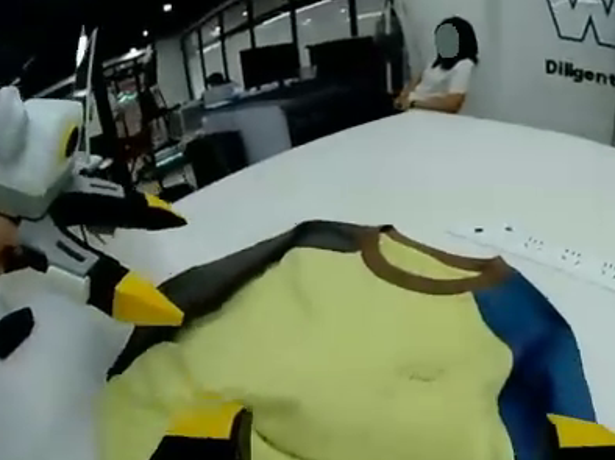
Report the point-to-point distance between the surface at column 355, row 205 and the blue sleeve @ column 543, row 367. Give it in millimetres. 302 mm
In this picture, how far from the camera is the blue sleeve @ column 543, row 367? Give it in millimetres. 141 mm
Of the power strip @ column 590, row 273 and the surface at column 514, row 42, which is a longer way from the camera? the surface at column 514, row 42
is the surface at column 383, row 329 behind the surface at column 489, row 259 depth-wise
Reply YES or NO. NO
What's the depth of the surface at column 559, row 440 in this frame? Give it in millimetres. 60 mm
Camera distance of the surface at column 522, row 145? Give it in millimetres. 556 mm
